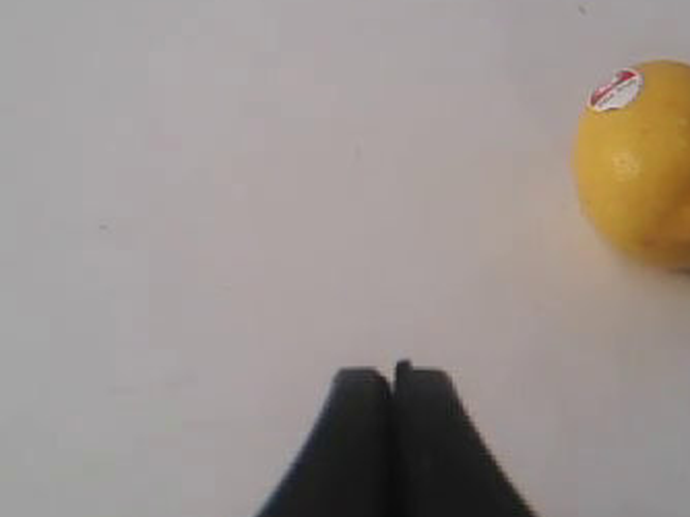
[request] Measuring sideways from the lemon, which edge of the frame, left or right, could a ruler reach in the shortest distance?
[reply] right
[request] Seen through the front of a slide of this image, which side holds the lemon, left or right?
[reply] right
